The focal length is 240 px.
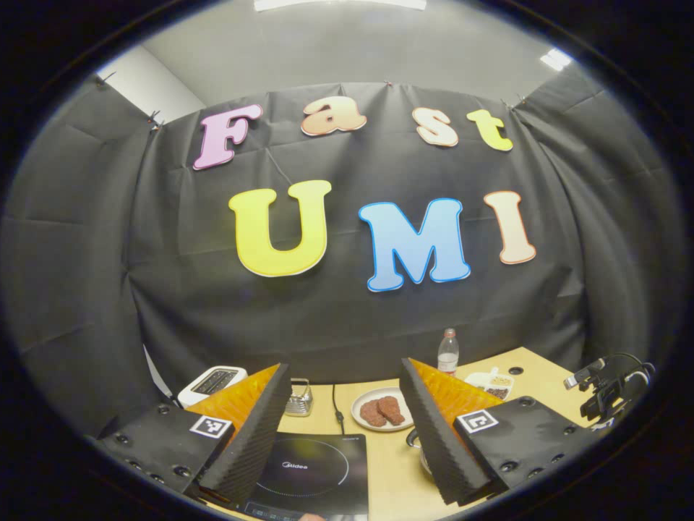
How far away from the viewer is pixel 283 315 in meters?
0.724

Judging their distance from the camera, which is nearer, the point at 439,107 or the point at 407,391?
the point at 407,391

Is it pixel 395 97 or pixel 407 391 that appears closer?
pixel 407 391

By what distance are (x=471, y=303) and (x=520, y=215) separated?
1.532 feet

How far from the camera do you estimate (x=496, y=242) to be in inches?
28.77

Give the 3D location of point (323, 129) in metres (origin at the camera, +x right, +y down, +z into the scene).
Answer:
(-0.090, -0.613, 0.804)

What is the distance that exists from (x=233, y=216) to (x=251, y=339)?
49.8cm

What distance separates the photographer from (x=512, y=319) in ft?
2.361

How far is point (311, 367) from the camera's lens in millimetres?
733

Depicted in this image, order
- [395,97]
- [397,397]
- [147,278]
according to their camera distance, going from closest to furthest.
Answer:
[397,397] → [147,278] → [395,97]

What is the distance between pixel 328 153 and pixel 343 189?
18.3 centimetres

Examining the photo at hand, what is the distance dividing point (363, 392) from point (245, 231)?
2.424ft

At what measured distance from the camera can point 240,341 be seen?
0.724 m

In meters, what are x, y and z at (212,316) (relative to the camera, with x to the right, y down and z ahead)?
(-0.487, 0.233, 0.718)

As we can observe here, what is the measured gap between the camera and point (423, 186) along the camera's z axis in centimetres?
76.5

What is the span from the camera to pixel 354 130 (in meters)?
0.786

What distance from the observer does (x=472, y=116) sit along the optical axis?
82.4 centimetres

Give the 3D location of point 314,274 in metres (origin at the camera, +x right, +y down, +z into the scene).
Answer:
(-0.102, 0.051, 0.725)

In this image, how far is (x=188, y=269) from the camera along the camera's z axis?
2.342 ft

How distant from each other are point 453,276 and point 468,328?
0.748ft

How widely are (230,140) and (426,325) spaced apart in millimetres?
1157

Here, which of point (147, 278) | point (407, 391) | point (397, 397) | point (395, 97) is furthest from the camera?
point (395, 97)

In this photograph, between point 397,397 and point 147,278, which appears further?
point 147,278
